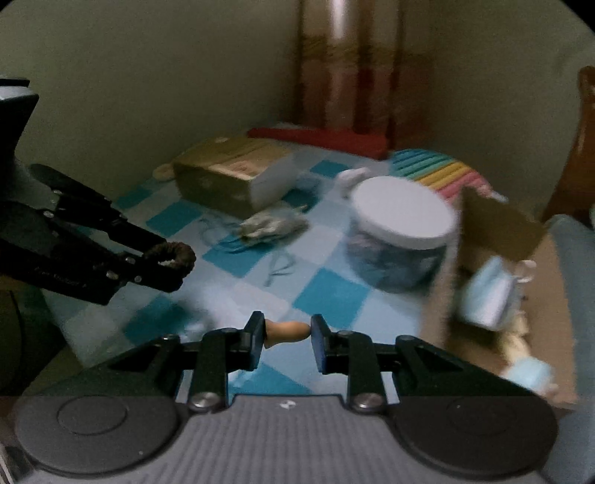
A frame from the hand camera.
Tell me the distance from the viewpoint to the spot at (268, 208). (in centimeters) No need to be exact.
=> 32
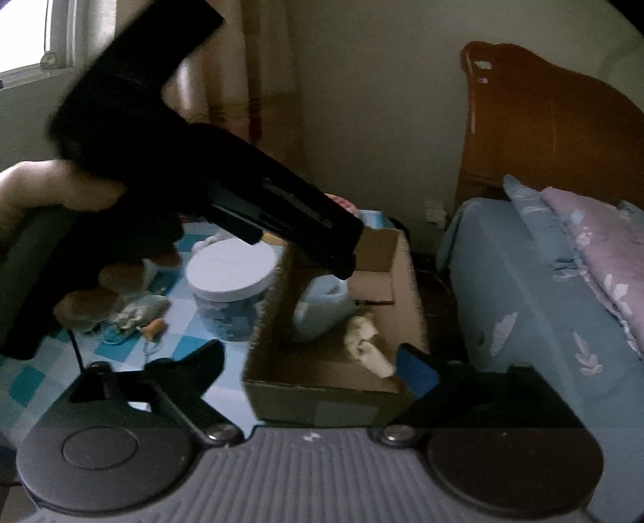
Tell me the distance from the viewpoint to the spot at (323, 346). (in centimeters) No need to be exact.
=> 30
